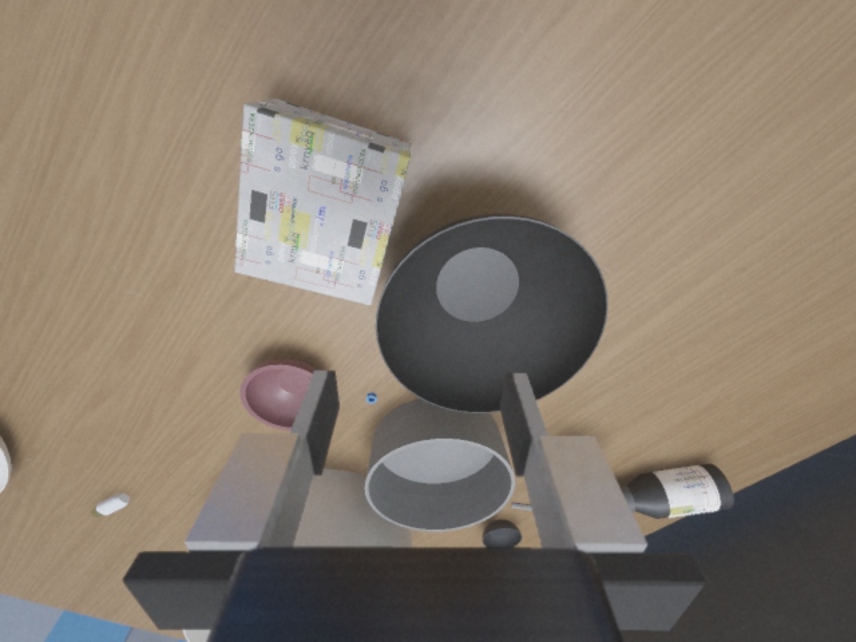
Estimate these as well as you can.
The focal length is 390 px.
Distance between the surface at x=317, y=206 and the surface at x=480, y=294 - 6.1 in
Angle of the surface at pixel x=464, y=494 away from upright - 4 degrees
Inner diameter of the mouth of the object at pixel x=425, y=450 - 5.6 in
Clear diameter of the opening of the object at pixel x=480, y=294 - 6.2 in
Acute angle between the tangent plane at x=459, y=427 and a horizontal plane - 87 degrees
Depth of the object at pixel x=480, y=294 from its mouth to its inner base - 2.6 in
